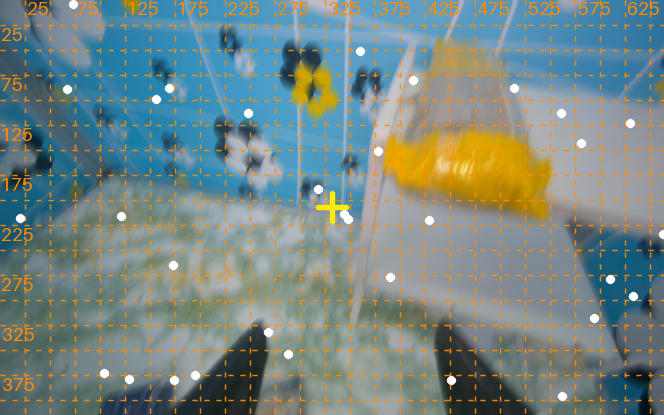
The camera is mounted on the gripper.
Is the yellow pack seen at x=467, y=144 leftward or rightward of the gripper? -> To bring the tool in line with the yellow pack seen at x=467, y=144, nudge it right.
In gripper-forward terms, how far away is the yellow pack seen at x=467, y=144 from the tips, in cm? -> Only counting the approach direction, the yellow pack seen at x=467, y=144 is forward of the fingertip plane by 5.4 cm.
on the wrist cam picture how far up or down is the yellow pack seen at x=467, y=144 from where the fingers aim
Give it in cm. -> In the wrist camera image, the vertical offset of the yellow pack seen at x=467, y=144 from the gripper's pointing line is 5.9 cm up.
